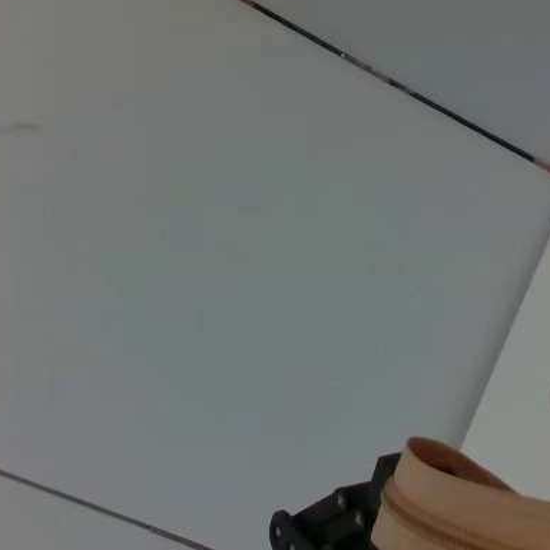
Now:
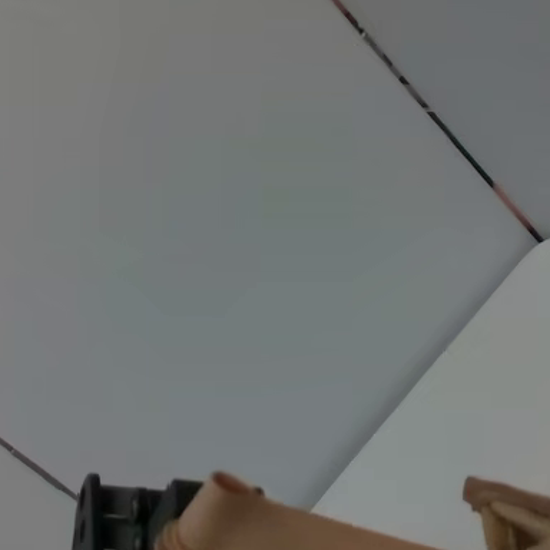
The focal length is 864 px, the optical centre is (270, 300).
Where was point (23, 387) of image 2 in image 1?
[143, 468]
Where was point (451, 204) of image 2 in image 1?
[477, 178]
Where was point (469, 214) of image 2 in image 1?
[497, 182]
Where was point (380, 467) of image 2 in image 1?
[489, 443]
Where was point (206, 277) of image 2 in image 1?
[272, 319]
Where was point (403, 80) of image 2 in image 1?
[393, 83]
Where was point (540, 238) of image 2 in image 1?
out of view
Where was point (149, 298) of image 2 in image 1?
[227, 355]
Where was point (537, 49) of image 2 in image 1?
[498, 20]
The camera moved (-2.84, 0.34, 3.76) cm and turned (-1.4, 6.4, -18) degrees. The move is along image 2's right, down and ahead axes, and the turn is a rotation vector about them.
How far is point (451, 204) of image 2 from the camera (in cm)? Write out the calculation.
In image 1: (477, 178)
Lens distortion: small
Corrected for the turn = (477, 178) rotated by (1.4, -6.4, 18) degrees = (409, 214)
Shift in x = 409 - 451 = -42 px
Pixels from centre = 409 - 270 = 139 px
Depth = (focal length * move right - pixels from centre * move ahead) / shift = (864 * (-2.84) - 139 * 3.76) / (-42) = (-2453.76 - 522.64) / (-42) = -2976.4 / (-42) = 70.9 cm
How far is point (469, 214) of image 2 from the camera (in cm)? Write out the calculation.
In image 1: (497, 182)
Lens distortion: small
Corrected for the turn = (497, 182) rotated by (1.4, -6.4, 18) degrees = (426, 223)
Shift in x = 426 - 469 = -43 px
Pixels from centre = 426 - 270 = 156 px
Depth = (focal length * move right - pixels from centre * move ahead) / shift = (864 * (-2.84) - 156 * 3.76) / (-43) = (-2453.76 - 586.56) / (-43) = -3040.32 / (-43) = 70.7 cm
